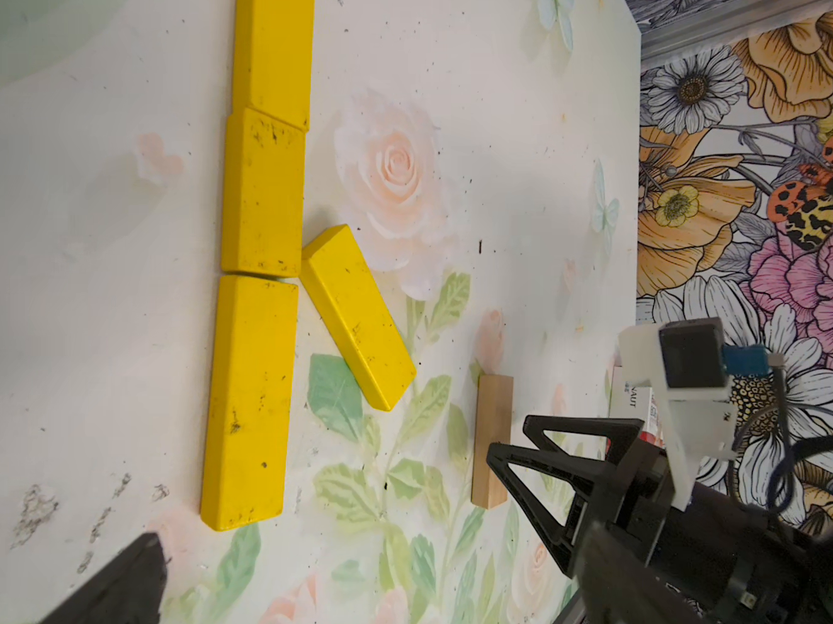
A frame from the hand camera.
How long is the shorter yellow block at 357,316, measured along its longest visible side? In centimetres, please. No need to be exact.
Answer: Around 9 centimetres, longest side.
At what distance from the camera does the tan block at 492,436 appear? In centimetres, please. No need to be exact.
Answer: Close to 30 centimetres.
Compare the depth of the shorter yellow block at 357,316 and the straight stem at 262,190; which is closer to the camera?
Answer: Closer: the straight stem
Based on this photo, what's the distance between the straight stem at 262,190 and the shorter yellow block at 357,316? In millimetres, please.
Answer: Approximately 68 millimetres.
